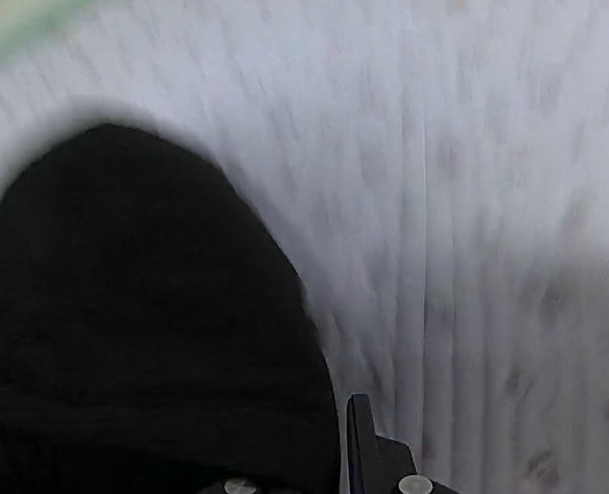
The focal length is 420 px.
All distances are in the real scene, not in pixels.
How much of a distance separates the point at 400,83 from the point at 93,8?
427 mm

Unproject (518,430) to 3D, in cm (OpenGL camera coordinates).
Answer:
(7.3, -6.1, -12.1)

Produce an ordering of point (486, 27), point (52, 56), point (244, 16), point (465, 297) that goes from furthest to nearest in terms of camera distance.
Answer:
point (52, 56) → point (244, 16) → point (486, 27) → point (465, 297)

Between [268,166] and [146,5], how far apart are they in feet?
0.949

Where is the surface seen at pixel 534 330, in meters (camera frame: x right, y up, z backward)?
(0.082, -0.028, -0.133)

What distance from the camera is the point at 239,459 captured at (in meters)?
0.091

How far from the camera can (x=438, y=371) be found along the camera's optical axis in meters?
0.141

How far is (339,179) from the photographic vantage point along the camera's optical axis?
19.3 cm

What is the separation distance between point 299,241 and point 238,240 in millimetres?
37

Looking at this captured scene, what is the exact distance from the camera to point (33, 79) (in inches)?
15.76

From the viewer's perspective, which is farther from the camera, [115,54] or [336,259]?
[115,54]

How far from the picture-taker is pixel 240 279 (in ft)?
0.474

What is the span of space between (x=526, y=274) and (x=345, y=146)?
0.336 feet

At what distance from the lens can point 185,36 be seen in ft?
0.997

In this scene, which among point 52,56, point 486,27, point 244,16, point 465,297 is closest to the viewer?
point 465,297

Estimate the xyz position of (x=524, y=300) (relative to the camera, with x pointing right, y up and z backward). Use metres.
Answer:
(0.080, -0.018, -0.139)

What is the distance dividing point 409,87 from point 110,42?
31.4 cm

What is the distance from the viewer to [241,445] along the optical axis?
9.4 centimetres

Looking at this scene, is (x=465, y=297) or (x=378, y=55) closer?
(x=465, y=297)

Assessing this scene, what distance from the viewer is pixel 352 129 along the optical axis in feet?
0.666

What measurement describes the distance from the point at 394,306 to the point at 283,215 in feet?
0.226

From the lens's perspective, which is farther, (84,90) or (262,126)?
(84,90)

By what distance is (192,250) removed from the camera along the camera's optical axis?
0.154 meters
